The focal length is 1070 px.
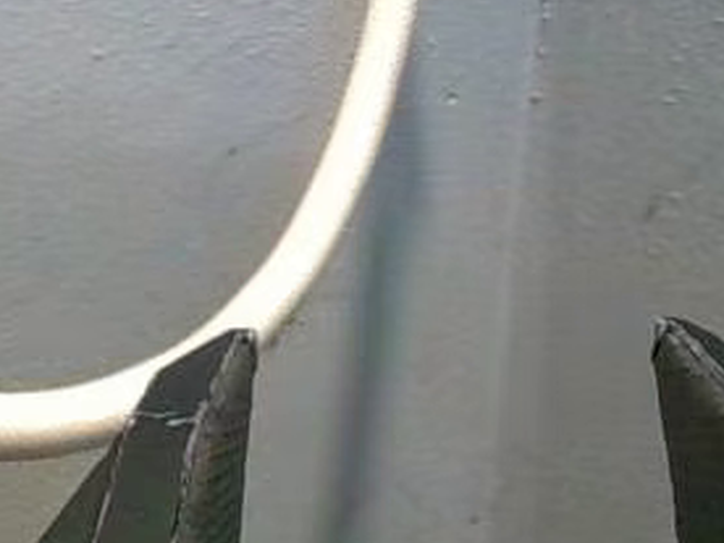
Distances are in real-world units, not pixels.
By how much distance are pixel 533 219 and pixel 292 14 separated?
0.151 metres

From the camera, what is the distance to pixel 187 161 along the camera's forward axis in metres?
0.430

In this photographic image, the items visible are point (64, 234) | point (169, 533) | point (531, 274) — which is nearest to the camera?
point (169, 533)

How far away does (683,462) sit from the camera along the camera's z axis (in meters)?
0.105

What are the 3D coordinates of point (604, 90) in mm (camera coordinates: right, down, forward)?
(102, -77, 454)

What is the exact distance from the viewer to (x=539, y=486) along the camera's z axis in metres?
0.518

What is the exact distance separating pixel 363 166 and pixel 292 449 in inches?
7.68

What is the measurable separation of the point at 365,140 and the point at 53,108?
135mm

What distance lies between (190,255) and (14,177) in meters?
0.078

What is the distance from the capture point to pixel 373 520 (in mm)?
525

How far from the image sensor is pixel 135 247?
1.408 ft

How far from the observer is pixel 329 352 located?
1.601ft

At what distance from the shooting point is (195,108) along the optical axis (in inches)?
16.74

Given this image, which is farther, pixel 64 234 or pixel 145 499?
pixel 64 234

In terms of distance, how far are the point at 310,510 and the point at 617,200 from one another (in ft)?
0.657

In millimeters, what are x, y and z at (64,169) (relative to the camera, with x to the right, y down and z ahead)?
(-115, -40, 409)

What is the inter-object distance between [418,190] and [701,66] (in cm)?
13.6

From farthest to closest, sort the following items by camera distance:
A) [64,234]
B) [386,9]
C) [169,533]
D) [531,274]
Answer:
[531,274], [64,234], [386,9], [169,533]

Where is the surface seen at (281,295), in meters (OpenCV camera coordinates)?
(-0.024, 0.007, 0.317)

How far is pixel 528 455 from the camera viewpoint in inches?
20.61

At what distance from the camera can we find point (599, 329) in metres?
0.471

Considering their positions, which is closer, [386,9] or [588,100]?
[386,9]
